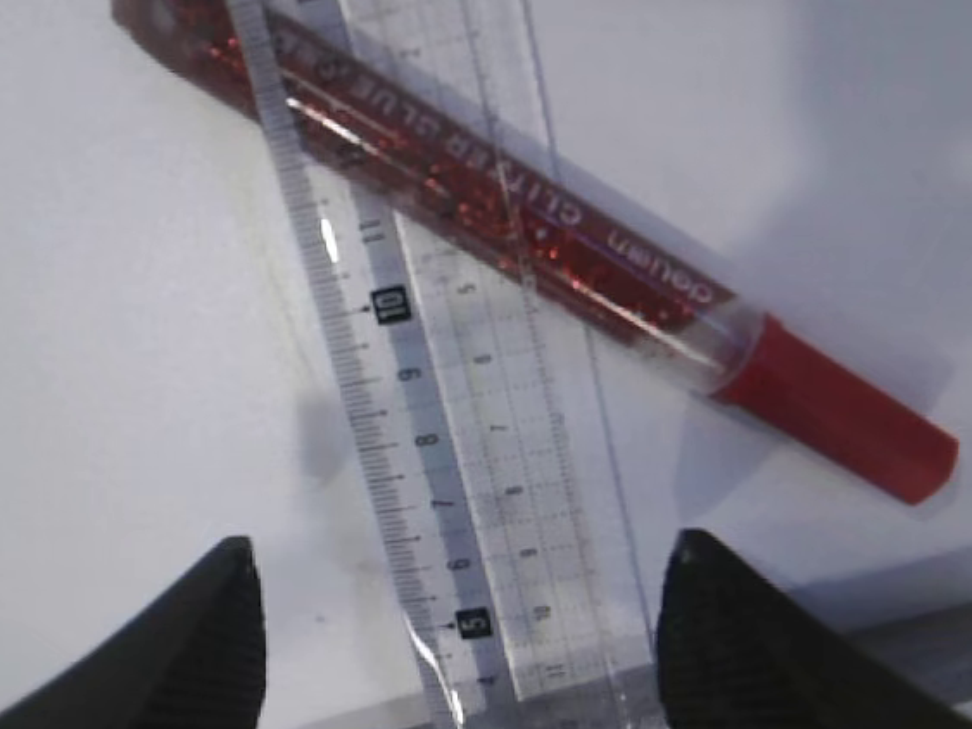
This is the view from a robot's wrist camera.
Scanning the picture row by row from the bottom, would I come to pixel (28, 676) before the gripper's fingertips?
yes
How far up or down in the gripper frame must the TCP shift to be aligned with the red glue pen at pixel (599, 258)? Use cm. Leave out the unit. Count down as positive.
-4.1
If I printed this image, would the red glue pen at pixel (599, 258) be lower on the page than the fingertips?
no
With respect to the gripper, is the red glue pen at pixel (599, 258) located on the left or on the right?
right
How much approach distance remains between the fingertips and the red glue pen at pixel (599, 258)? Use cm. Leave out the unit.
0.9
